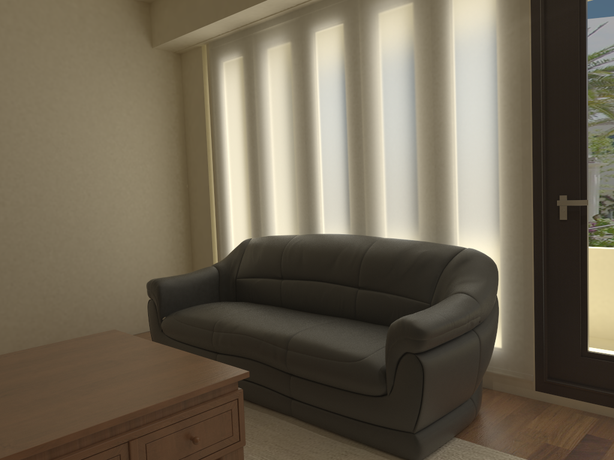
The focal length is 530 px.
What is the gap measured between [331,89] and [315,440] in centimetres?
238

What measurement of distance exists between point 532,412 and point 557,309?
0.56m

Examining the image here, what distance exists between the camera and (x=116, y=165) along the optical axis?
4656 millimetres

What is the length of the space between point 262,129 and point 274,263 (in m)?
1.23

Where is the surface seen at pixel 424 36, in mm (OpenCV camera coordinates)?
(725, -1194, 3273)

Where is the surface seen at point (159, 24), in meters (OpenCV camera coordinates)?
(-1.33, -1.85, 4.78)

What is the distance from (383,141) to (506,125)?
838 mm

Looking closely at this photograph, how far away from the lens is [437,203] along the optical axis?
3302 millimetres

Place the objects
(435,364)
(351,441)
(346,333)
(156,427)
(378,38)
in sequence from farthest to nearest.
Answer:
(378,38) > (346,333) > (351,441) > (435,364) > (156,427)

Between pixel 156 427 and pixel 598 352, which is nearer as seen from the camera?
pixel 156 427

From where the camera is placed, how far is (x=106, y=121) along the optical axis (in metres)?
4.59

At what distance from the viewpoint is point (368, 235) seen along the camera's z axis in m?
3.69

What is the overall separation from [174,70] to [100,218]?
1.60 meters

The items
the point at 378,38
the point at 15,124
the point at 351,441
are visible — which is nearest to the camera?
the point at 351,441

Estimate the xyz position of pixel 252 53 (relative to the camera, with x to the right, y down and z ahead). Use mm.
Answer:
(-445, -1450, 4365)

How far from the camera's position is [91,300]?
14.8 ft

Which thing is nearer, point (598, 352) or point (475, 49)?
point (598, 352)

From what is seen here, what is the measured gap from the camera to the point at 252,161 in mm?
4478

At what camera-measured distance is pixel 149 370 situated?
2.28 m

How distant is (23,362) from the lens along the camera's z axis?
2.48 m

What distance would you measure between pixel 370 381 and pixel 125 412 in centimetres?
110

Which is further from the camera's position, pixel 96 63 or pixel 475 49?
pixel 96 63

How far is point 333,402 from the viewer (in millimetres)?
2632
